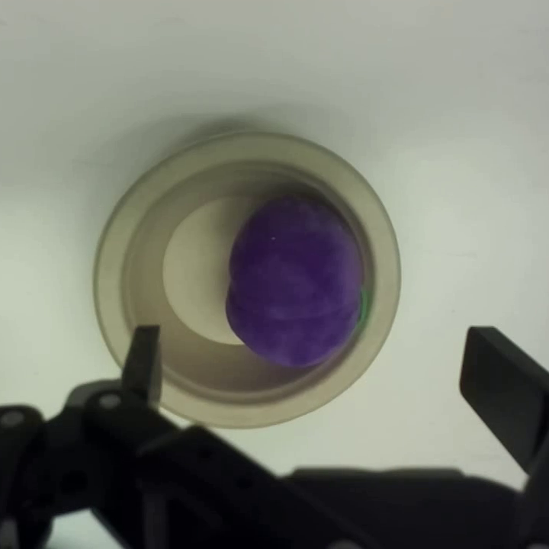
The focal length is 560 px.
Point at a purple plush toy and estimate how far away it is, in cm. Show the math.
Pixel: (296, 281)
Endpoints: (286, 367), (305, 195)
Size in the image = √((305 - 286)² + (367 - 195)²) = 173 px
Real size ≈ 8.6 cm
Distance from the camera = focal length × real size / size in the image = 560 × 8.6 / 173 = 27.8 cm
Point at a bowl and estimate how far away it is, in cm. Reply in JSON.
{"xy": [194, 277], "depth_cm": 31.8}
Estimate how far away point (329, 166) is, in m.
0.274
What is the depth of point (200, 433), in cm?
9.8
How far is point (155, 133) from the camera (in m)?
0.296
